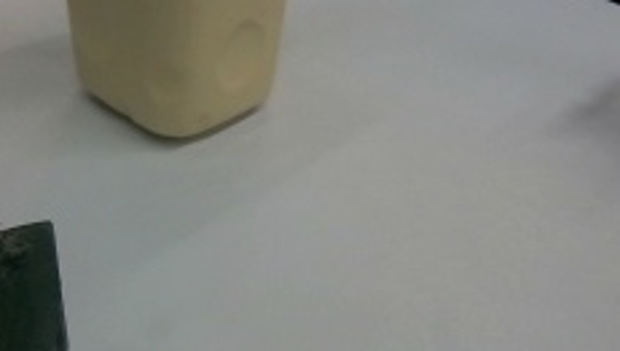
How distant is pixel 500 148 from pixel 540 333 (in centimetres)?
13.0

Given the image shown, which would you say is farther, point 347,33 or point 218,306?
point 347,33

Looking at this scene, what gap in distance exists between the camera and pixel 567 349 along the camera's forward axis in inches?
8.73

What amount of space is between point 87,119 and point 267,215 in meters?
0.11

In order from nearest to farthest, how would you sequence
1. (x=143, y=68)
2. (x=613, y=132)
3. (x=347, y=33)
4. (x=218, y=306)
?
1. (x=218, y=306)
2. (x=143, y=68)
3. (x=613, y=132)
4. (x=347, y=33)

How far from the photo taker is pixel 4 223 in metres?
0.22

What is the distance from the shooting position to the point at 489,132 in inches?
13.46

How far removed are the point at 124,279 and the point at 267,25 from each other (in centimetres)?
13.8

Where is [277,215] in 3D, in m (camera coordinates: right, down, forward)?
(-0.014, 0.018, 0.254)

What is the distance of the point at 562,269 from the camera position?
0.26 m

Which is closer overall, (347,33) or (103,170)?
(103,170)

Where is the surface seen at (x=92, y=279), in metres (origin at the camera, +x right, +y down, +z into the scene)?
(-0.080, 0.038, 0.209)

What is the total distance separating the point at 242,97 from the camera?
294mm

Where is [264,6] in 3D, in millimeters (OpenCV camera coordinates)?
(-21, -76, 271)

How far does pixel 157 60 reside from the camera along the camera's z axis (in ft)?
0.82

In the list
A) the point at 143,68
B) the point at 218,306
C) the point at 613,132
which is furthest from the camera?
the point at 613,132

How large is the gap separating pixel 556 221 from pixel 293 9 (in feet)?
0.80

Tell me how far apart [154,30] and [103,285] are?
10.6cm

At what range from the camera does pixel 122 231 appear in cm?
23.1

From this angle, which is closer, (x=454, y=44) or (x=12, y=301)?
(x=12, y=301)

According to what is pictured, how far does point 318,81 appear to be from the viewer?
0.35 m

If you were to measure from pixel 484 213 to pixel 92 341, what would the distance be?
186 millimetres

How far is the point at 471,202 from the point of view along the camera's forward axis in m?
0.29
